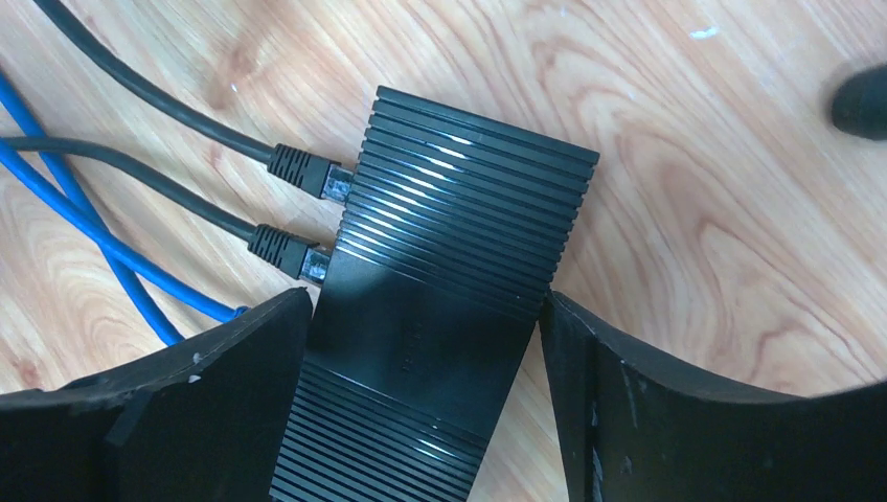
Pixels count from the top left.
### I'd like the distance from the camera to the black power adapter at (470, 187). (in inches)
5.0 inches.

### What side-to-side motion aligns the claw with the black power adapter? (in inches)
Right: 0.6 inches.

